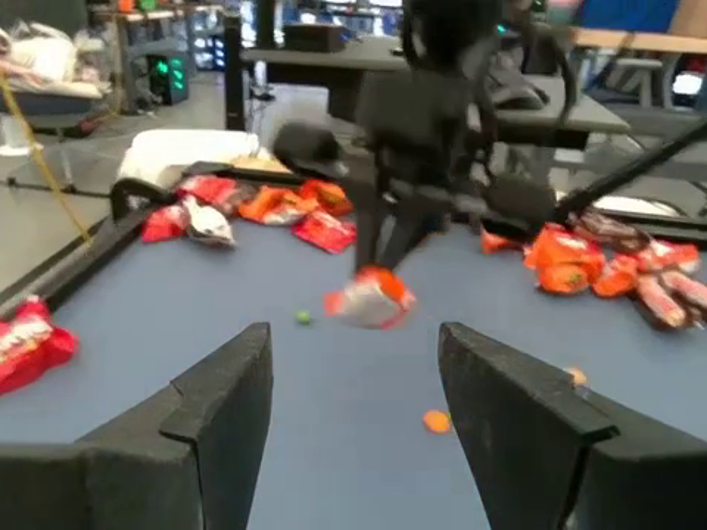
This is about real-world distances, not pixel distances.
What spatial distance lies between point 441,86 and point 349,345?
228 millimetres

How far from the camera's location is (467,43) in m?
0.291

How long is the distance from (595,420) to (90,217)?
284.5cm

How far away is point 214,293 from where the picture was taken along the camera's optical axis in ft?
1.497

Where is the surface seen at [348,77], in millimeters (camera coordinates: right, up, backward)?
(-13, 388, -990)

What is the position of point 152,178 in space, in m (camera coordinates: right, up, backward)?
(-0.695, 0.297, -1.591)

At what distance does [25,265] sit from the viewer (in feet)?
6.628

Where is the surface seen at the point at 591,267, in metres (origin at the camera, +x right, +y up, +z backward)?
(0.251, -0.003, -0.529)

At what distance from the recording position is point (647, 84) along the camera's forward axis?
7.900 feet

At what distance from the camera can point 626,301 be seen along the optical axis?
51.5 cm

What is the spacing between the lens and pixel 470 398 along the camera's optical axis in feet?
0.296

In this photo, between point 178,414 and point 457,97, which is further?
point 457,97

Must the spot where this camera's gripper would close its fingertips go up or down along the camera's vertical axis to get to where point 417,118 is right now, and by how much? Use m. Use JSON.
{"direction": "up", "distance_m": 0.100}

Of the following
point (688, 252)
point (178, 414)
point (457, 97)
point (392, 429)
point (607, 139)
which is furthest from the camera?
point (607, 139)

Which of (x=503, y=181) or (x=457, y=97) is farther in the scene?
(x=503, y=181)

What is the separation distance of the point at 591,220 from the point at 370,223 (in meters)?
0.419

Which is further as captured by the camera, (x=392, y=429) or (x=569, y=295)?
(x=569, y=295)

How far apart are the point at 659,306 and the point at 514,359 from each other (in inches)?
18.36

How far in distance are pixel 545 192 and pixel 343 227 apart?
1.045 feet

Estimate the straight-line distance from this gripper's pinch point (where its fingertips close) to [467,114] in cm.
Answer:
21.1

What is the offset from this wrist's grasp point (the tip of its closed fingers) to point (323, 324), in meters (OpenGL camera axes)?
(-0.029, -0.034, -0.321)

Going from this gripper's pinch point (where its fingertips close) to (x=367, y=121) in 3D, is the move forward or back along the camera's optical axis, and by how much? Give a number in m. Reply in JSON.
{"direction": "forward", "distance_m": 0.165}

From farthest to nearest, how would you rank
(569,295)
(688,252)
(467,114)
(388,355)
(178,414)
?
(688,252)
(569,295)
(388,355)
(467,114)
(178,414)

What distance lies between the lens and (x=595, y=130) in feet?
3.214

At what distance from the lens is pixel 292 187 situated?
0.670m

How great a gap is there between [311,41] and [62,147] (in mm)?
2725

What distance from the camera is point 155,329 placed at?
0.403 meters
